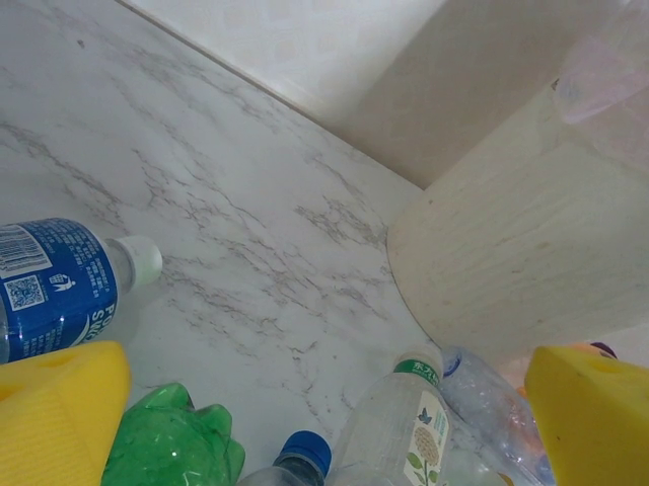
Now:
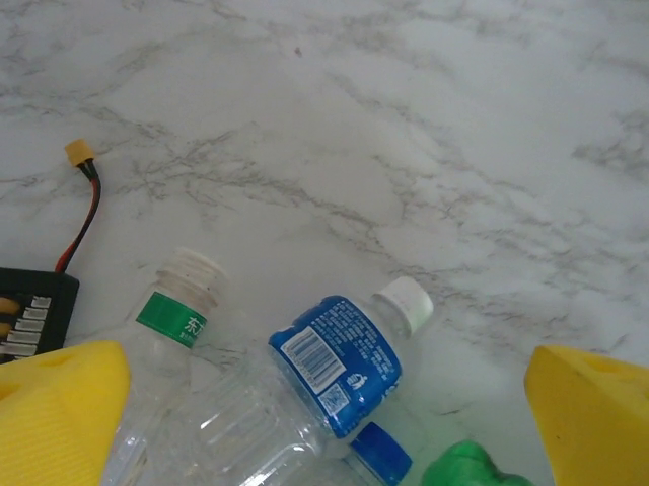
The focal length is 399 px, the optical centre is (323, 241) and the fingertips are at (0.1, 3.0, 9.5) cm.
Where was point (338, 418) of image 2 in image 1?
[21, 318]
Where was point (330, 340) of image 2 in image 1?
[40, 237]
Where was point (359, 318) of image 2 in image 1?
[82, 230]
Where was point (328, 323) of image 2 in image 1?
[42, 225]
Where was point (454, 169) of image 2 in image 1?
[205, 186]
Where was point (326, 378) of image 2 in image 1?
[22, 266]
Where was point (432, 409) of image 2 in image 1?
[140, 382]
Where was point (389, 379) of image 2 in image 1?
[101, 298]
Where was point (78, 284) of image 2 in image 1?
out of view
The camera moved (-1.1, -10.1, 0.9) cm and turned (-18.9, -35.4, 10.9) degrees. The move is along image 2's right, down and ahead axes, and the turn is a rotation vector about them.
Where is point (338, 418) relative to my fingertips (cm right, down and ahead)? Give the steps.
Same point in image 1: (21, 318)
Lens distortion: small
With the camera's turn undone = (21, 318) rotated by (18.9, 35.4, -10.9) degrees = (317, 203)
Parallax in y = 203 - 418 = -215 px
Pixels from centre = 203 - 241 = -38 px
Depth = (focal length * move down - pixels from centre * move ahead) / parallax = (399 * (-10.1) - (-38) * 0.9) / (-215) = (-4029.9 - (-34.2)) / (-215) = -3995.7 / (-215) = 18.6 cm
Right of the camera = (x - centre x) * depth / focal length = (338 - 323) * 18.6 / 399 = 0.7 cm
Down from the camera = (y - centre y) * depth / focal length = (418 - 241) * 18.6 / 399 = 8.3 cm
From the fingertips = (right, down, depth) - fingertips = (0.7, 8.3, 18.6) - (0.1, 3.0, 9.5) = (0.6, 5.3, 9.1) cm
Between the fingers? no
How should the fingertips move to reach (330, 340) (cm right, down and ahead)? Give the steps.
Same point in image 1: (40, 237)
Lens distortion: small
With the camera's turn undone = (40, 237) rotated by (18.9, 35.4, -10.9) degrees = (311, 136)
Parallax in y = 136 - 340 = -204 px
Pixels from centre = 136 - 241 = -105 px
Depth = (focal length * move down - pixels from centre * move ahead) / parallax = (399 * (-10.1) - (-105) * 0.9) / (-204) = (-4029.9 - (-94.5)) / (-204) = -3935.4 / (-204) = 19.3 cm
Right of the camera = (x - centre x) * depth / focal length = (330 - 323) * 19.3 / 399 = 0.3 cm
Down from the camera = (y - centre y) * depth / focal length = (340 - 241) * 19.3 / 399 = 4.8 cm
From the fingertips = (right, down, depth) - fingertips = (0.3, 4.8, 19.3) - (0.1, 3.0, 9.5) = (0.2, 1.8, 9.8) cm
Between the fingers? no
